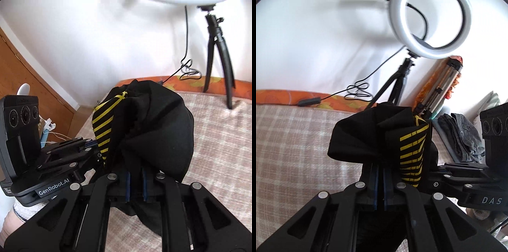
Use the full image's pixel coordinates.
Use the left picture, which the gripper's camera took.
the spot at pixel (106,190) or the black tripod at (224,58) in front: The spot at pixel (106,190).
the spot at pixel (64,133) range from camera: 58.0 in.
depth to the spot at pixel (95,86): 31.5 in.
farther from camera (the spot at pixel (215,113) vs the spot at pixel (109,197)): The spot at pixel (215,113).
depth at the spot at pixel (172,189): 2.5 in.
